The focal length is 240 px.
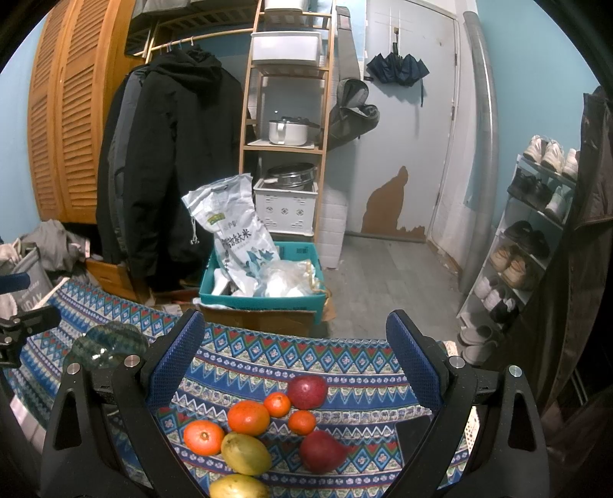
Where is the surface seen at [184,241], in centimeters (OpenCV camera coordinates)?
(-37.0, -2.0, 72.4)

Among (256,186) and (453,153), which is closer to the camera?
(256,186)

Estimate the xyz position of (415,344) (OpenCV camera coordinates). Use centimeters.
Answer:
(4.6, 3.7, 7.8)

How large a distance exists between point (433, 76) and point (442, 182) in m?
0.816

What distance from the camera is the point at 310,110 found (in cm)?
93.3

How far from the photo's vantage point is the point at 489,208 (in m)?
1.004

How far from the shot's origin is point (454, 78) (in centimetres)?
108.3

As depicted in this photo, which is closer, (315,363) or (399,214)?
(315,363)

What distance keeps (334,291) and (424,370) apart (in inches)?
45.07

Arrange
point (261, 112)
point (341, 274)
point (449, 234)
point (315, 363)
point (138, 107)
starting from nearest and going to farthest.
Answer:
point (315, 363) → point (138, 107) → point (261, 112) → point (341, 274) → point (449, 234)

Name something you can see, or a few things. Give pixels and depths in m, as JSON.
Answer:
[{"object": "black phone", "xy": [413, 433], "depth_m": 0.278}, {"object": "plate", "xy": [105, 343], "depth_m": 0.384}]

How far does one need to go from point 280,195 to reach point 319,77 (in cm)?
56.6

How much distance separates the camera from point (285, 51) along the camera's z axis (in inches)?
21.87

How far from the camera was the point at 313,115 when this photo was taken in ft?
3.101

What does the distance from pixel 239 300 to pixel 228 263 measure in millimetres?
126

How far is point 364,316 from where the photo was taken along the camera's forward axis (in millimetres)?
1041

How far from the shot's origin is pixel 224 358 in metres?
0.412

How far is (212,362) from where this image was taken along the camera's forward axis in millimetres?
396
